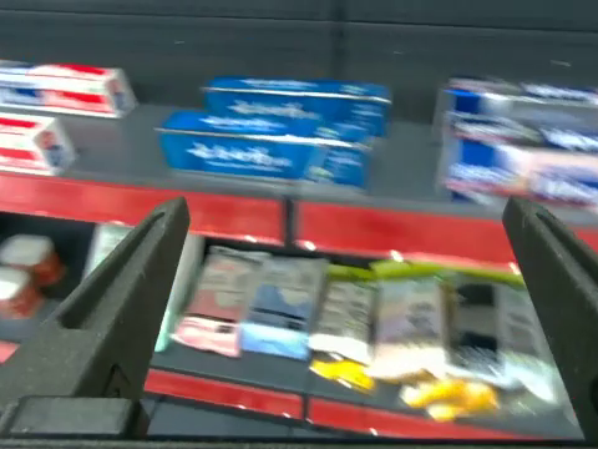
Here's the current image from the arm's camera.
- viewer distance to the navy-and-white boxes near column 574, row 142: 12 inches
- the blue boxes near column 277, row 125 z-depth: 14 inches
- sensor-to-flat packets near column 339, row 311 distance: 28 inches
- lens-to-white-and-red boxes near column 50, row 89 distance: 19 inches
- nearer to lens (the point at column 251, row 127 / the point at column 579, row 363): the point at column 579, row 363
- proximity winner the point at column 420, row 362 vs the point at column 573, row 99: the point at column 573, row 99
- lens-to-point at column 69, row 136 distance: 18 inches
